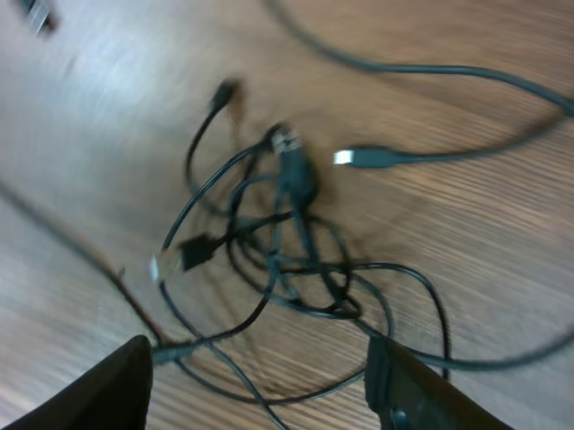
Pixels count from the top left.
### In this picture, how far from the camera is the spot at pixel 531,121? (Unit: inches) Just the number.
8.5

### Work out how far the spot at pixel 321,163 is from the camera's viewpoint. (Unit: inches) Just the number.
9.0

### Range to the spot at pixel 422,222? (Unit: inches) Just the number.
8.8

